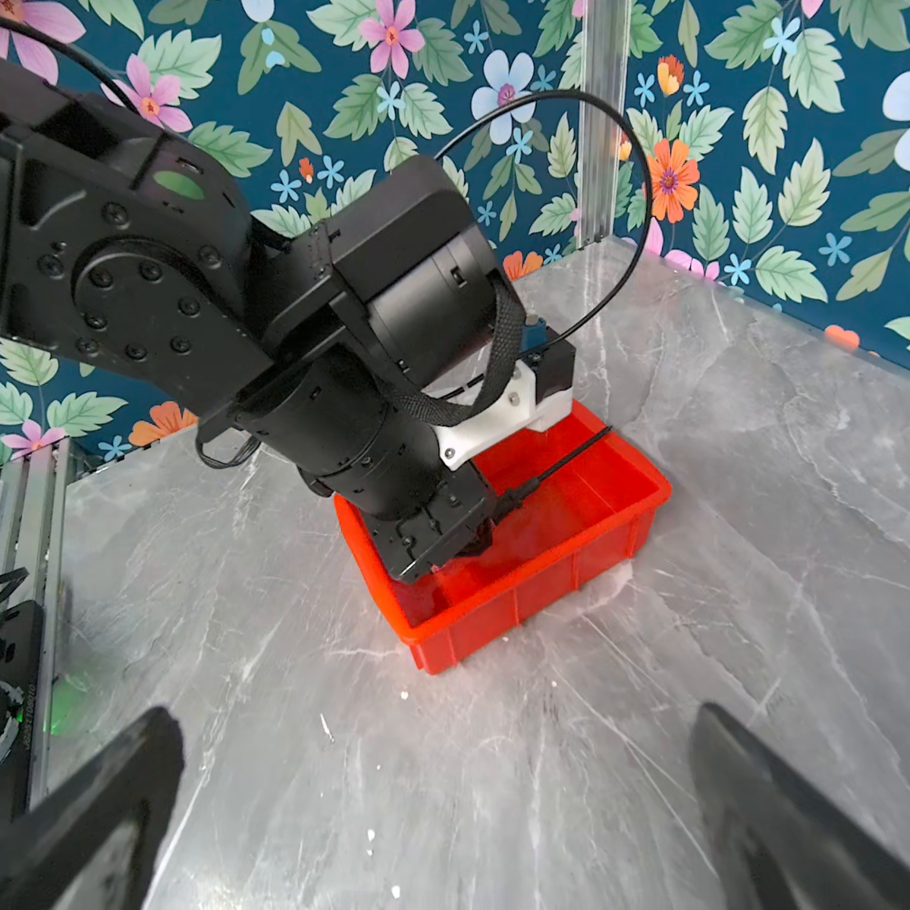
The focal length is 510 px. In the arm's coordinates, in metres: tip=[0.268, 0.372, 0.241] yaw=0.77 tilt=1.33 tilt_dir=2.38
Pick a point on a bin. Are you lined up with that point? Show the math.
Bin: at (533, 575)
Where the gripper would land if lowered vertically: below the picture
Gap right in the picture ~ 0.044 m
Gap up in the picture ~ 0.141 m
Picture right, in the arm's axes = (cos(yaw), sin(yaw)) = (cos(0.77), sin(0.77)) = (0.718, 0.696)
Picture up, in the arm's axes = (-sin(yaw), cos(yaw)) = (-0.696, 0.718)
Move = gap right * picture right + gap up * picture up = 0.044 * (0.718, 0.696) + 0.141 * (-0.696, 0.718) = (-0.067, 0.132) m
Goal = tip + move = (0.268, 0.372) + (-0.067, 0.132) = (0.201, 0.504) m
Distance to move = sqrt((-0.067)**2 + 0.132**2) = 0.148 m
Lined up (within 0.02 m)? 0.148 >= 0.02, so no
